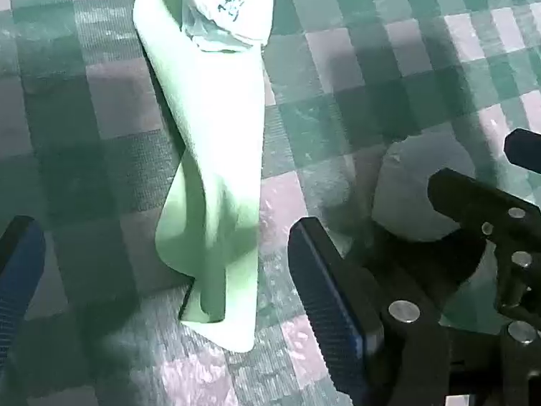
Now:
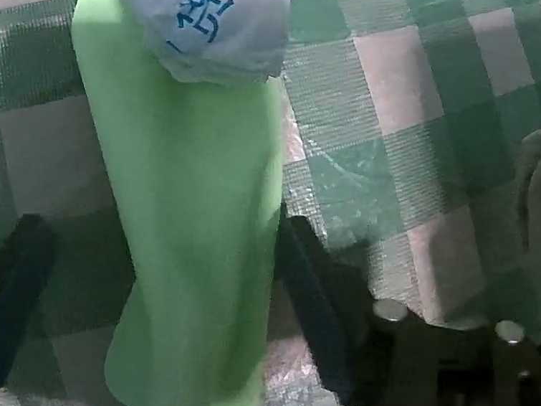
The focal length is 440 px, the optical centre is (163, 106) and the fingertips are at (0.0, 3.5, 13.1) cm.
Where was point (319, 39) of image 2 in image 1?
[284, 32]
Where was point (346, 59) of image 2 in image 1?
[301, 46]
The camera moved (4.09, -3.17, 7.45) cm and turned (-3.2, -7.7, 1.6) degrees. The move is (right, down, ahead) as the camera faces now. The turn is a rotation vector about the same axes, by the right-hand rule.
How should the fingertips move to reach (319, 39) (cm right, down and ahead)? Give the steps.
In image 1: (284, 32)
Lens distortion: small
Corrected for the turn = (284, 32) rotated by (3.2, 7.7, -1.6) degrees = (350, -2)
Disparity in y = -2 − 39 = -41 px
Pixels from centre = -2 − 106 = -108 px
Depth = (focal length × move down − pixels from centre × move ahead) / disparity = (440 × (-3.17) − (-108) × 7.45) / (-41) = (-1394.8 − (-804.6)) / (-41) = -590.2 / (-41) = 14.4 cm
Right of the camera ≈ 5.3 cm
Down from the camera ≈ -2.3 cm
From the fingertips = (right, down, depth) − fingertips = (5.3, -2.3, 14.4) − (0.0, 3.5, 13.1) = (5.3, -5.8, 1.3) cm
Is that point where the fingertips would close? no
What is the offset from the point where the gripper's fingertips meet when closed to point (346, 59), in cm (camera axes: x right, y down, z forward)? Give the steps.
In image 1: (301, 46)
Lens distortion: large, but it has little effect on this depth
Corrected for the turn = (301, 46) rotated by (3.2, 7.7, -1.6) degrees = (369, 12)
Disparity in y = 12 − 59 = -47 px
Pixels from centre = 12 − 106 = -94 px
Depth = (focal length × move down − pixels from centre × move ahead) / disparity = (440 × (-3.17) − (-94) × 7.45) / (-47) = (-1394.8 − (-700.3)) / (-47) = -694.5 / (-47) = 14.8 cm
Right of the camera ≈ 6.5 cm
Down from the camera ≈ -1.7 cm
From the fingertips = (right, down, depth) − fingertips = (6.5, -1.7, 14.8) − (0.0, 3.5, 13.1) = (6.5, -5.2, 1.7) cm
Is that point where the fingertips would close? no
